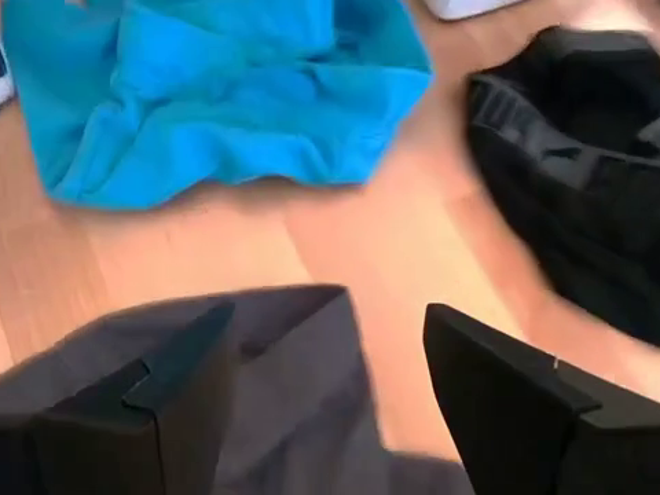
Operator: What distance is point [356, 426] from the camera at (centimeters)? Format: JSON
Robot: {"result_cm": 21.6}
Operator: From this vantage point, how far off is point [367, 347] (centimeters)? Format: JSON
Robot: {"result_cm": 23.3}
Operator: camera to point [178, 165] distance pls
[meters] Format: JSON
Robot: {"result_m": 0.216}
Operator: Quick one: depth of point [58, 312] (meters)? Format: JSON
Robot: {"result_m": 0.203}
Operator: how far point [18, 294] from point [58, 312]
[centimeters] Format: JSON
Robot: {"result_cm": 2.1}
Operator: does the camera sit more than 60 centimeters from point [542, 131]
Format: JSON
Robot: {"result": false}
